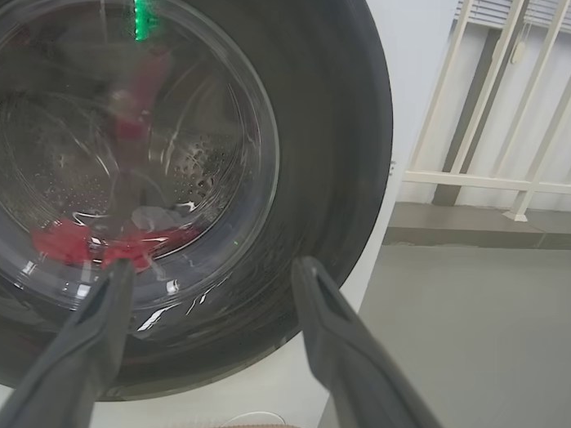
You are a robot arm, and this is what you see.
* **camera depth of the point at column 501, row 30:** 1.473 meters
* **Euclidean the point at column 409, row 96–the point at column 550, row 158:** 1.534 meters
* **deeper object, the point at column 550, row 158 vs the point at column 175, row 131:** the point at column 550, row 158
